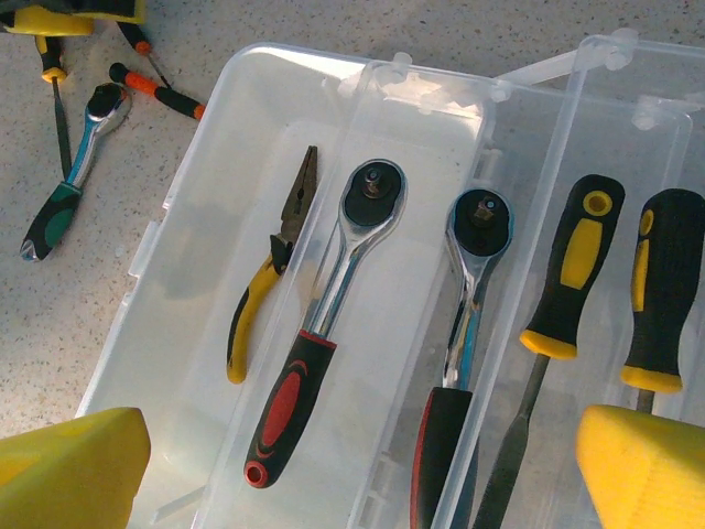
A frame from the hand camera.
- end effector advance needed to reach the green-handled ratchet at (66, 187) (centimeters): 25.4
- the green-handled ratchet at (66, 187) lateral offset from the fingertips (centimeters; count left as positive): 22.4
